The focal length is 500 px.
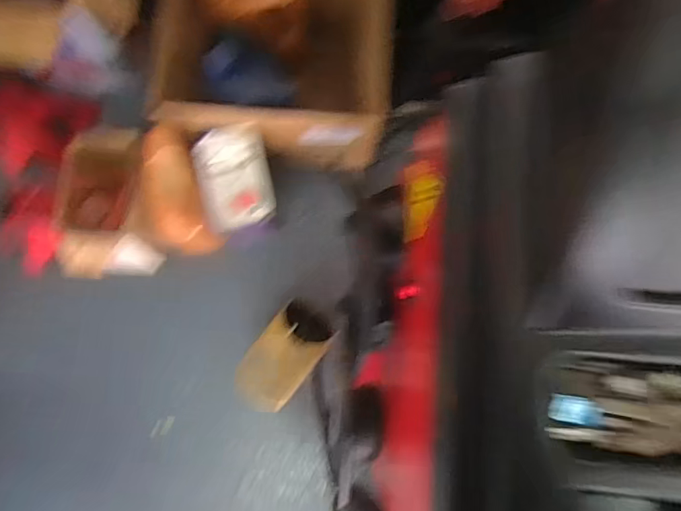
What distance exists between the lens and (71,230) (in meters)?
0.88

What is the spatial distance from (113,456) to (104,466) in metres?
0.03

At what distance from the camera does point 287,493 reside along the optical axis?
111.6 centimetres

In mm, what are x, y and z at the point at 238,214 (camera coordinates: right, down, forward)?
(-188, -76, 922)

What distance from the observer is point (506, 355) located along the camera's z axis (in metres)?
0.37

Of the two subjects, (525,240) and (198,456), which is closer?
(525,240)

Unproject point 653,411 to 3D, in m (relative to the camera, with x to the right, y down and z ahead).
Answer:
(0.234, 0.116, 0.373)

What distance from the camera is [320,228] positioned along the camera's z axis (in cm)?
117.1

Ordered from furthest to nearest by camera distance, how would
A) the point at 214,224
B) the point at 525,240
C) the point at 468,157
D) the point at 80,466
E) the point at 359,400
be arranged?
the point at 80,466 > the point at 214,224 > the point at 359,400 > the point at 468,157 > the point at 525,240

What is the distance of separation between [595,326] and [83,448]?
3.821 feet

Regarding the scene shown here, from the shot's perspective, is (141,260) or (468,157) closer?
(468,157)

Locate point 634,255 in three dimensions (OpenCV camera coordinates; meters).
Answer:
(0.206, 0.000, 0.346)

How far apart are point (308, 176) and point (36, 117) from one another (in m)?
0.57

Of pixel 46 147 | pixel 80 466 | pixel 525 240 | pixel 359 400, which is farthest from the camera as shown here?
pixel 80 466

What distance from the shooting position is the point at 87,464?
3.842 feet

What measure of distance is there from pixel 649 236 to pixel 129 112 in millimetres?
980

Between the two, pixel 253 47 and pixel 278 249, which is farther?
pixel 278 249

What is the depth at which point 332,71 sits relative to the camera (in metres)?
1.10

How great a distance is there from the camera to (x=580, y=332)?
369mm

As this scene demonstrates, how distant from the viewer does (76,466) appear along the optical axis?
116.6 cm

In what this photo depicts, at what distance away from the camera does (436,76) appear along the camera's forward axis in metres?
1.02

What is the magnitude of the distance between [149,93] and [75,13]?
206 mm

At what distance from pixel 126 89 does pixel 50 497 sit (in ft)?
2.98
